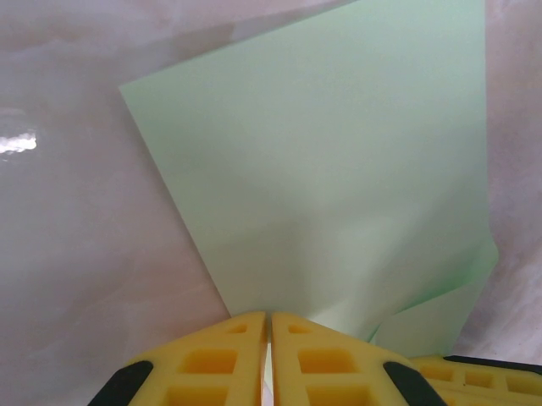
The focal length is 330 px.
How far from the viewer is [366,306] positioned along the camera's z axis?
0.342 feet

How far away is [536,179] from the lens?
122 millimetres

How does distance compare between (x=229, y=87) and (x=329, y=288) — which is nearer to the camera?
(x=229, y=87)

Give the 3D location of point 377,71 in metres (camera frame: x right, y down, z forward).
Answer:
(0.028, -0.033, 0.082)

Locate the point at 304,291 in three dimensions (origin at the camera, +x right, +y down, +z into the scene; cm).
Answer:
(1.1, 2.4, 9.2)

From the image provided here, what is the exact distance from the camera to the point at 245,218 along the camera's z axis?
0.080m

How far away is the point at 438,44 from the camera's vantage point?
0.086 m

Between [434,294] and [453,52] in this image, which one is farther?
[434,294]

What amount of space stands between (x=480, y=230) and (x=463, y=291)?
2.4cm

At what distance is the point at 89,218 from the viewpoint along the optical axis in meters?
0.067

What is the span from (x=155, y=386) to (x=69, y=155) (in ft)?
0.146

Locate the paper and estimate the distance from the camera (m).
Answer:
(339, 168), 0.086 m

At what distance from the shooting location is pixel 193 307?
3.25 inches

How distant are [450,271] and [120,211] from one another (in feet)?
0.358

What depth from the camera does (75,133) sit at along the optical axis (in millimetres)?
61

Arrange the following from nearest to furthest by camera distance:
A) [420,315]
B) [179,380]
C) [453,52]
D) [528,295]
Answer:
[179,380] → [453,52] → [420,315] → [528,295]

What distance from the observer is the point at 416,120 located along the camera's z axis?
3.59 inches

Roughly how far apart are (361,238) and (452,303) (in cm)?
5.6
